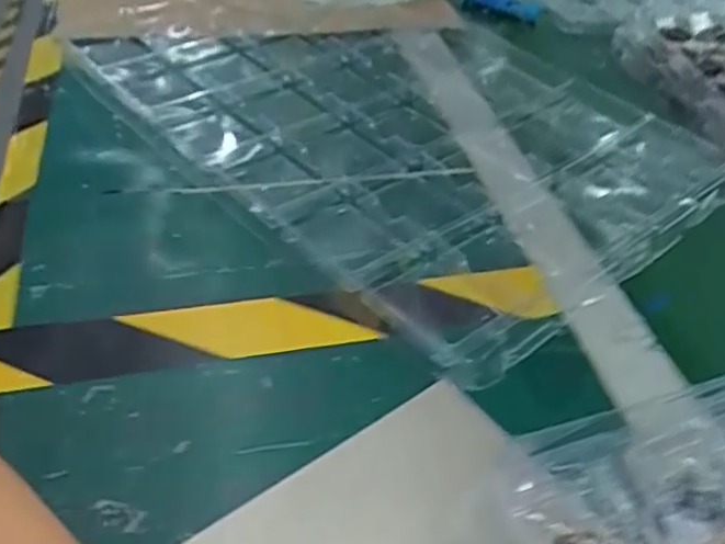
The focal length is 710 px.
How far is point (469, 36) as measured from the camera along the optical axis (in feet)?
2.398

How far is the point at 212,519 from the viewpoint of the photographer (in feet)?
0.933

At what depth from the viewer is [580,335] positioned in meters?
0.374

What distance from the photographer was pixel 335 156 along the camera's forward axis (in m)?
0.468

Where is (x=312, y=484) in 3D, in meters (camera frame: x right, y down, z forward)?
(-0.021, 0.089, 0.298)

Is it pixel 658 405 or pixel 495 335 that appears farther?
pixel 495 335

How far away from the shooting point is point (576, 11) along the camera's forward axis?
0.759 metres

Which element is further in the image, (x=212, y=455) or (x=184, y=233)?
(x=184, y=233)

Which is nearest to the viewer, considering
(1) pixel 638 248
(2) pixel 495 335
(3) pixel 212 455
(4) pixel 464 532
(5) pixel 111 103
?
(4) pixel 464 532

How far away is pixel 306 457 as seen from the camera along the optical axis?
31.0cm

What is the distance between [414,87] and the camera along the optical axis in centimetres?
52.0

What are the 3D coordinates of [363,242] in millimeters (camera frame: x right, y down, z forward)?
(1, -17, 412)

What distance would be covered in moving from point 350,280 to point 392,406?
80 millimetres

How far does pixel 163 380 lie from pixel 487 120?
12.36 inches

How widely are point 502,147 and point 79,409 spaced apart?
33.3cm

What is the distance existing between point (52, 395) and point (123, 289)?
0.210 ft

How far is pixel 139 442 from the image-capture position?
0.310 metres

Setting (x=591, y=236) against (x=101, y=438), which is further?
(x=591, y=236)

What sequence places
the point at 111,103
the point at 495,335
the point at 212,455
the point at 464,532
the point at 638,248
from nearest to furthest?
the point at 464,532
the point at 212,455
the point at 495,335
the point at 638,248
the point at 111,103

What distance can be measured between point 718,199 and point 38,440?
1.421 feet

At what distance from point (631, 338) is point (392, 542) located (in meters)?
0.179

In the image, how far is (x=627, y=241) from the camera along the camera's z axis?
0.418 m

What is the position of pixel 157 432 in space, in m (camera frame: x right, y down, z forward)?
(-0.089, 0.070, 0.314)
